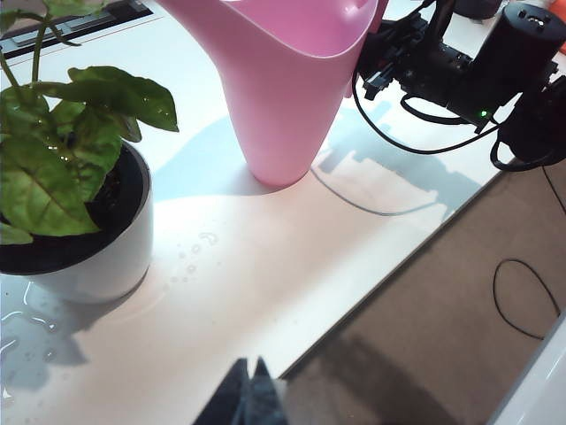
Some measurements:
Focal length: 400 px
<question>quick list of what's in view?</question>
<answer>potted plant, pink watering can, black robot arm, cables, white table</answer>
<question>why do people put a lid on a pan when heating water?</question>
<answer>The lid traps heat and steam, so the water boils faster.</answer>
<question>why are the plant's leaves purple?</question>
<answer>They aren't purple, the leaves are green.</answer>
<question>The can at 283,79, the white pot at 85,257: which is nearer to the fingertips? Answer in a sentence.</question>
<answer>It's the white pot that's closer.</answer>
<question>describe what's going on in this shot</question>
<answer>A potted plant with green leaves and a pink watering can sit on a white tabletop. There are drops of water on the surface around the pot. A black robot arm with cables is at the upper right, next to the watering can.</answer>
